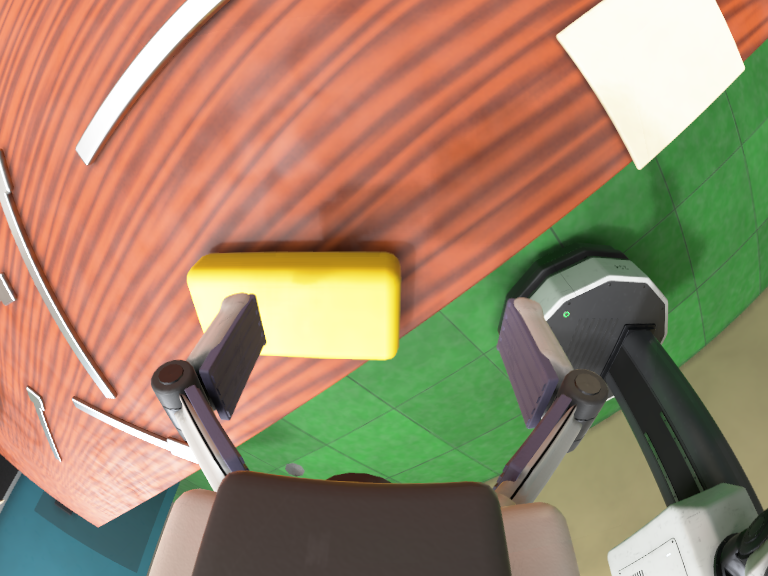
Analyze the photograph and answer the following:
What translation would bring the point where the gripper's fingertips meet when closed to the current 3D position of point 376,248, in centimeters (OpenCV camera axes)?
(-0.3, -3.5, 5.6)

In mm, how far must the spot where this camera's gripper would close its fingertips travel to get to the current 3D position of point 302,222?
81

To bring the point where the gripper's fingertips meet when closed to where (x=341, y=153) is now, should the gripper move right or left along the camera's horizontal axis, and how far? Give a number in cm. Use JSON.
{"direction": "left", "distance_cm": 2.0}

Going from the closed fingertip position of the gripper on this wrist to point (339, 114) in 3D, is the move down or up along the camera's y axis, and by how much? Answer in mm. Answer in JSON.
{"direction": "up", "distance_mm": 97}

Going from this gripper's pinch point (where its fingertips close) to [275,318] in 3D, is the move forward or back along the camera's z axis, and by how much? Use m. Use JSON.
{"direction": "forward", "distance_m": 0.046}

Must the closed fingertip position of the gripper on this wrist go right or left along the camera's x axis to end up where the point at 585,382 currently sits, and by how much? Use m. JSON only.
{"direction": "right", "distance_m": 0.059}

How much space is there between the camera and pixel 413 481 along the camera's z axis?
1768 millimetres

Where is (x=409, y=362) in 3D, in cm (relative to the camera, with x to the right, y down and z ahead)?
(9.4, 27.5, 127.2)

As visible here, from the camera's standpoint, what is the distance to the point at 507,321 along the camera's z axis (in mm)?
128

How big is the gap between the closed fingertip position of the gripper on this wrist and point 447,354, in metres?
1.160

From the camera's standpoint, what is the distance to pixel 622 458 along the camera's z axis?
1.276 m

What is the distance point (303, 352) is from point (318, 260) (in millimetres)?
54

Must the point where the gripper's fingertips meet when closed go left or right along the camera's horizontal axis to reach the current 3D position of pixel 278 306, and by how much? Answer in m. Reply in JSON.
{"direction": "left", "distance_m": 0.054}

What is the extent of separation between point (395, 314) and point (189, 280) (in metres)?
0.114

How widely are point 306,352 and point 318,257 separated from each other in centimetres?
5.5

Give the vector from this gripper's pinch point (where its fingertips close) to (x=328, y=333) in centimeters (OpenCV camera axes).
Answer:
(-2.9, 1.2, 5.0)

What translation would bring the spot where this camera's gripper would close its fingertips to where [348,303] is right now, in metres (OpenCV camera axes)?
(-0.017, -0.005, 0.039)

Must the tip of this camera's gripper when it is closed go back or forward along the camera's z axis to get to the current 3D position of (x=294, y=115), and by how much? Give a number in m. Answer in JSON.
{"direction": "forward", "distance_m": 0.019}

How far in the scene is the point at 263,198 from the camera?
0.582ft

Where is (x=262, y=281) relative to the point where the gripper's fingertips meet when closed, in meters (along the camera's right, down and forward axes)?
(-0.060, -0.016, 0.034)
